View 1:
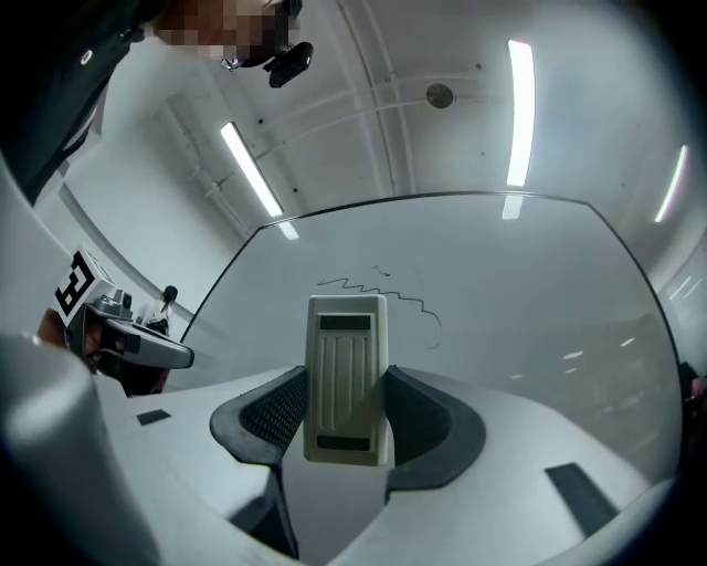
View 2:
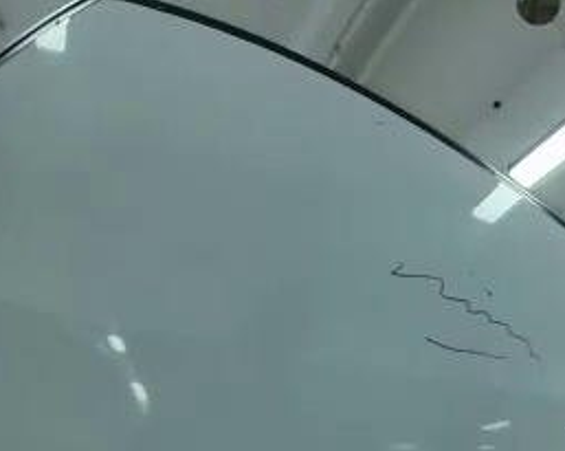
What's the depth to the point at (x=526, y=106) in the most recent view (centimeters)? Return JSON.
{"result_cm": 209}
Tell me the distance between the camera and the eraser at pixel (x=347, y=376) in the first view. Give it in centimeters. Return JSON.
{"result_cm": 9}
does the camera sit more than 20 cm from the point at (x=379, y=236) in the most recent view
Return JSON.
{"result": true}
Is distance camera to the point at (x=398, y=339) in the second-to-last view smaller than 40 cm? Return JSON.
{"result": true}
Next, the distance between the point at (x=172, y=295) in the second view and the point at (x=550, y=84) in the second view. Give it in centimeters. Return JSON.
{"result_cm": 273}
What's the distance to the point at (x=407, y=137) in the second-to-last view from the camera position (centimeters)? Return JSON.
{"result_cm": 143}
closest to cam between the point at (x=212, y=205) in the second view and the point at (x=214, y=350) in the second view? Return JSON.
{"result": "point at (x=214, y=350) in the second view"}
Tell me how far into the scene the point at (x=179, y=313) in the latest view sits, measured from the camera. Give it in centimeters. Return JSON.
{"result_cm": 21}
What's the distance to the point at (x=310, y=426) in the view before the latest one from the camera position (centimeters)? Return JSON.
{"result_cm": 8}
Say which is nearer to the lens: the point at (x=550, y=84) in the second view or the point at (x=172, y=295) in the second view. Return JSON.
{"result": "point at (x=172, y=295) in the second view"}
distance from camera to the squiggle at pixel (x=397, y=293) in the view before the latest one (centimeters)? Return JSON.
{"result_cm": 24}
